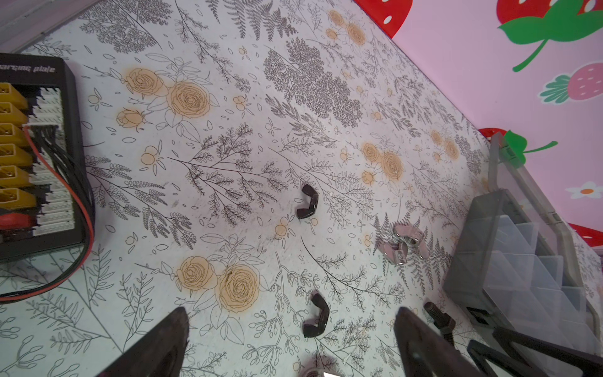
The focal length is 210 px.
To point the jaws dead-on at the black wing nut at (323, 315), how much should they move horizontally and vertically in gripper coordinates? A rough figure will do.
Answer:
Right: 32 mm, down: 103 mm
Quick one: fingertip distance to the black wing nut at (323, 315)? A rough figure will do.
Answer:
Approx. 132 mm
